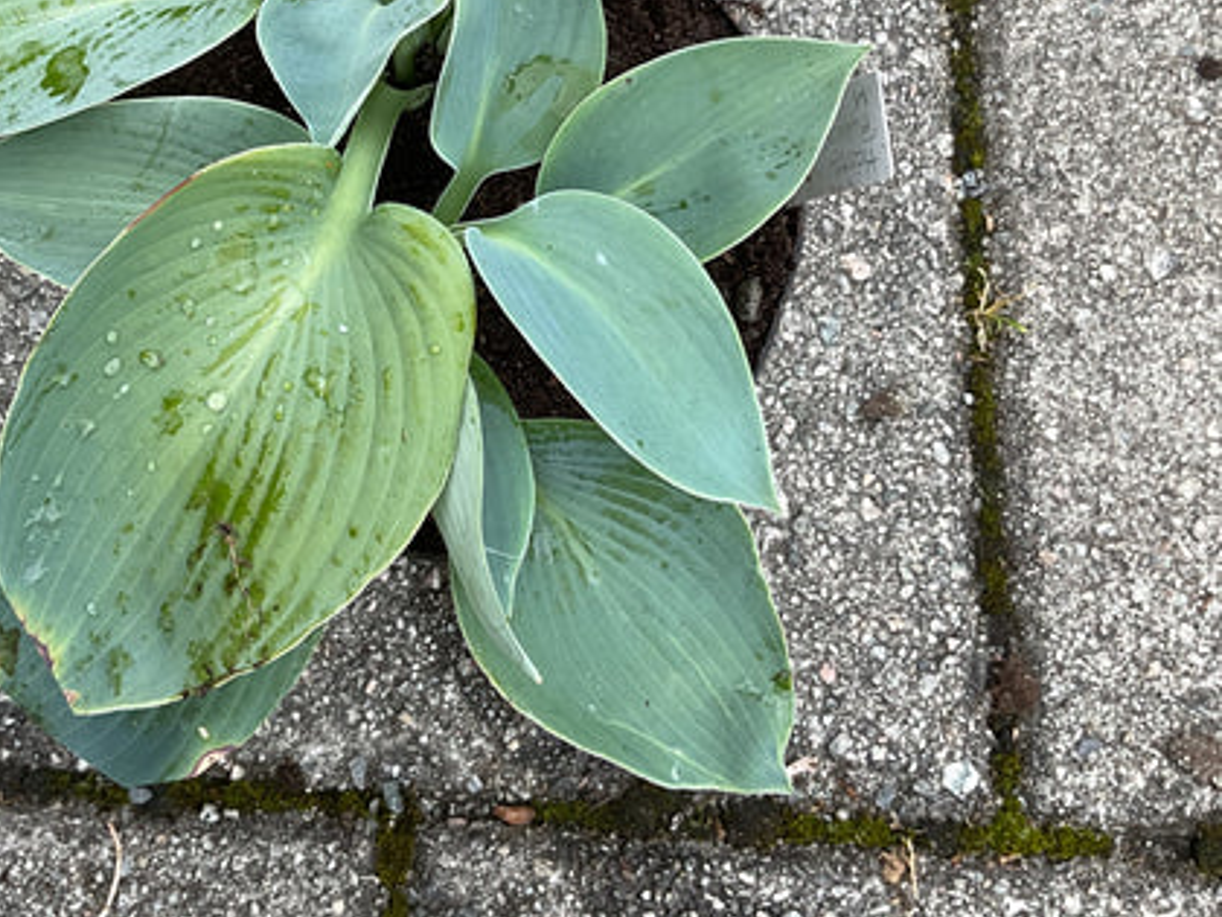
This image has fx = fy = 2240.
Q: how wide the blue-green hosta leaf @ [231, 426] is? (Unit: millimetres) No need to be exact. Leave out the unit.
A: 129
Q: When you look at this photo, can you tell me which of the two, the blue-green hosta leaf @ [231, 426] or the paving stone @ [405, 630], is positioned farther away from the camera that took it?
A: paving stone
